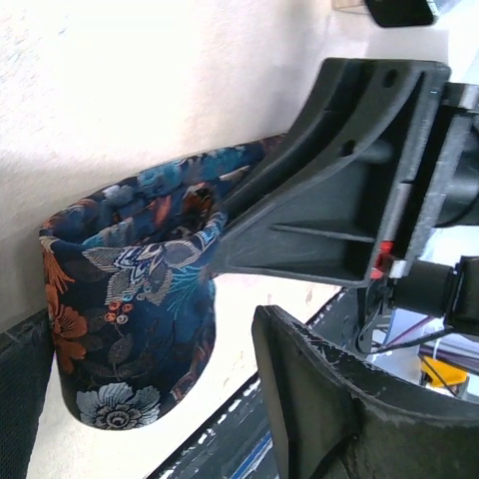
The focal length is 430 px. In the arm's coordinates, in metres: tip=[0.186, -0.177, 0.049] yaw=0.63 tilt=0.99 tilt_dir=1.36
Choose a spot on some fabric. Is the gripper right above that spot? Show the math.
Fabric: at (107, 329)
Where the gripper would land: (163, 316)
Gap right in the image ≈ -0.026 m
Gap up in the image ≈ 0.004 m
Image right, in the arm's axes = (cos(yaw), sin(yaw)) = (cos(0.63), sin(0.63)) = (0.808, 0.589)
Image up, in the arm's axes = (-sin(yaw), cos(yaw)) = (-0.589, 0.808)
Move = gap right · image right + gap up · image up = -0.026 · (0.808, 0.589) + 0.004 · (-0.589, 0.808) = (-0.023, -0.012) m
Target = tip + move = (0.186, -0.177) + (-0.023, -0.012) = (0.163, -0.189) m
Length of the move = √((-0.023)² + (-0.012)²) = 0.026 m
Lined up (within 0.02 m)? 0.026 ≥ 0.02, so no
